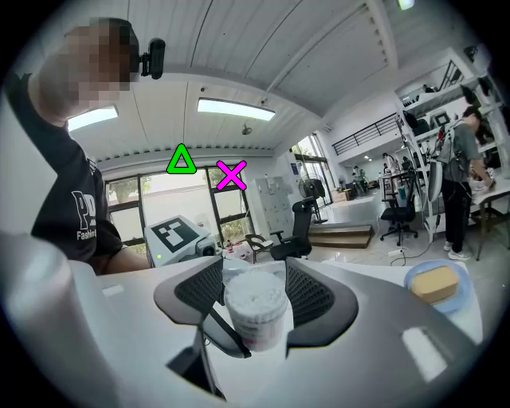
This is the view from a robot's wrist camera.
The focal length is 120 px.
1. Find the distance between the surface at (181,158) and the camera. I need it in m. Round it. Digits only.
2.4
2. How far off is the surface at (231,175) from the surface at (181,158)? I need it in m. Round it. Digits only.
1.4
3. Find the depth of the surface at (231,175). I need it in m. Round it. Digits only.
3.4
